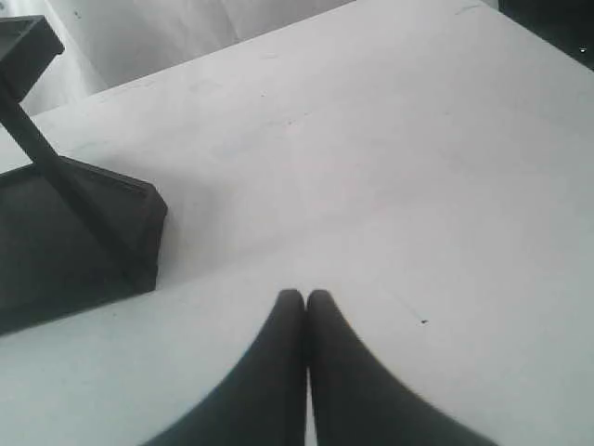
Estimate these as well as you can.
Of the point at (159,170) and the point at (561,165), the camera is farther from the point at (159,170).
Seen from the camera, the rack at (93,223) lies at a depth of 30.5 cm.
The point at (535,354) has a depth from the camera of 24.0 cm.
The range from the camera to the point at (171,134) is 51.8 cm.
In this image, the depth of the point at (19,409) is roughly 29.1 cm.
